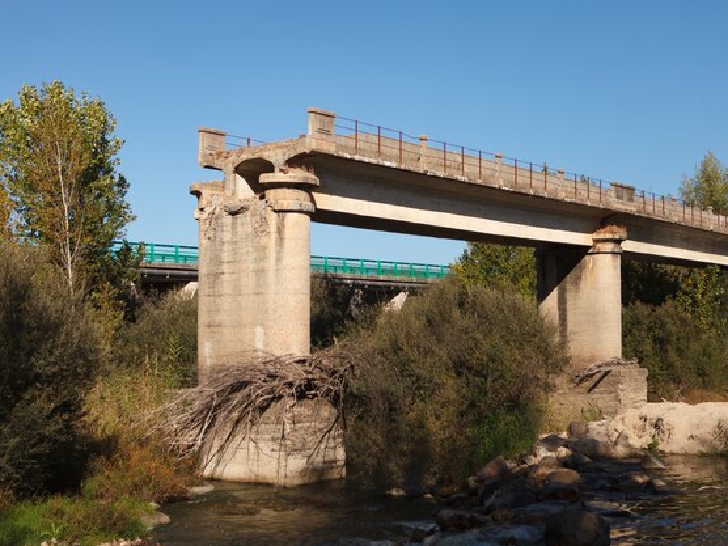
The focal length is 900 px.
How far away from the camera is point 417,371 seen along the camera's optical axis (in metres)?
21.4

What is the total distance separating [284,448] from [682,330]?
21.1m

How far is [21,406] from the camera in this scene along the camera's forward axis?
1428 centimetres

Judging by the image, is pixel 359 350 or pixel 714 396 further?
pixel 714 396

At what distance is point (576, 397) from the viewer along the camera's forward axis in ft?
97.1

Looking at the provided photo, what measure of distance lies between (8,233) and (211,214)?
8835 millimetres

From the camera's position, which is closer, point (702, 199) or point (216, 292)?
point (216, 292)

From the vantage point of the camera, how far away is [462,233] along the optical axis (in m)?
26.2

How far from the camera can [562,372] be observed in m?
24.6

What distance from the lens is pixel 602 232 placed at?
31.0 meters

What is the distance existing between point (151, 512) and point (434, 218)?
1178 cm

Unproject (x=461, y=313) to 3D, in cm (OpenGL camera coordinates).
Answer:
(267, -111, -2454)

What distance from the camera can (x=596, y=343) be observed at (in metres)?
31.0

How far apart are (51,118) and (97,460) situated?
14551 mm

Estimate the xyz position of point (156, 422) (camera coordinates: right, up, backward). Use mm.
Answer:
(-4555, -3276, -19732)

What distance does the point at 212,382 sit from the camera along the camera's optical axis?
20.4m

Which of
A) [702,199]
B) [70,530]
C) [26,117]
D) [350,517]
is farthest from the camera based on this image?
[702,199]

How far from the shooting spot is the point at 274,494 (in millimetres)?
18756

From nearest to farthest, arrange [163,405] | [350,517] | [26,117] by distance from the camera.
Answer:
[350,517] < [163,405] < [26,117]

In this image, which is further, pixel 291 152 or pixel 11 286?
pixel 291 152

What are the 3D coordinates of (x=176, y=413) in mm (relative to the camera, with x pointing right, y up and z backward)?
(-4235, -3158, -20262)

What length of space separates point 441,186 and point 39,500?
13813 millimetres

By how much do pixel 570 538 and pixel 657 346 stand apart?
23234 millimetres
